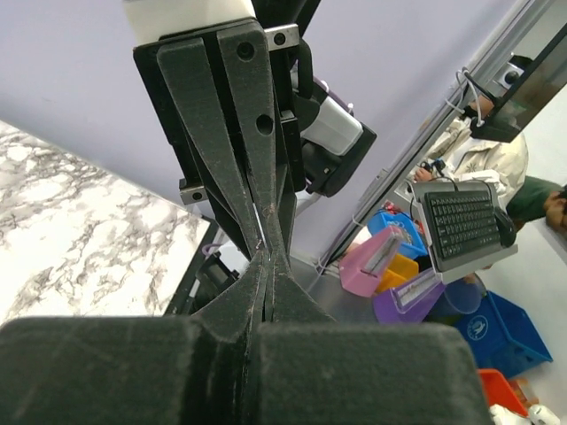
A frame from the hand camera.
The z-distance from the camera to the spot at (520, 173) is 1349mm.
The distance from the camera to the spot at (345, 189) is 834mm.
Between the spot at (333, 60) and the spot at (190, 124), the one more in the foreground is the spot at (190, 124).
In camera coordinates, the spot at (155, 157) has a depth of 851mm.
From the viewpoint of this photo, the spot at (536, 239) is 2373mm away.
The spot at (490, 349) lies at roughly 1971mm from the camera.
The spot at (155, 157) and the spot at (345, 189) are 470mm apart.
